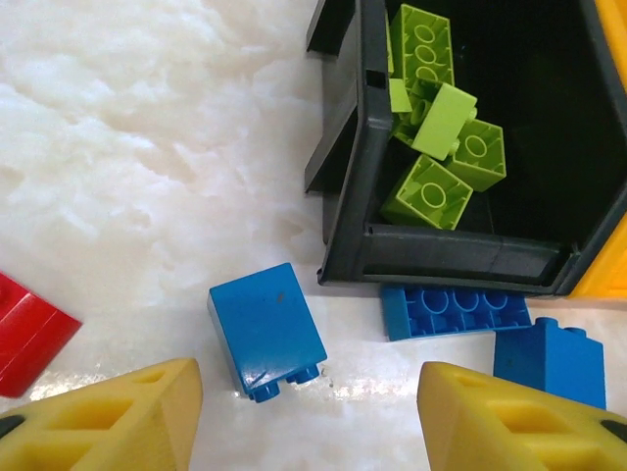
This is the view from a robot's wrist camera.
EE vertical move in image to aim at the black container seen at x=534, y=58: Up
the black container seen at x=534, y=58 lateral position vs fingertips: 4.6 inches right
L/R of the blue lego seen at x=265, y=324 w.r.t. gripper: Left
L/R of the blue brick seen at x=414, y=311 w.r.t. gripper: Right
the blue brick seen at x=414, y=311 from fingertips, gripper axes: 1.8 inches right; 1.3 inches down; 2.8 inches forward
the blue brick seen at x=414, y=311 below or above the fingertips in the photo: Above
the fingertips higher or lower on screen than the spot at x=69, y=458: Higher
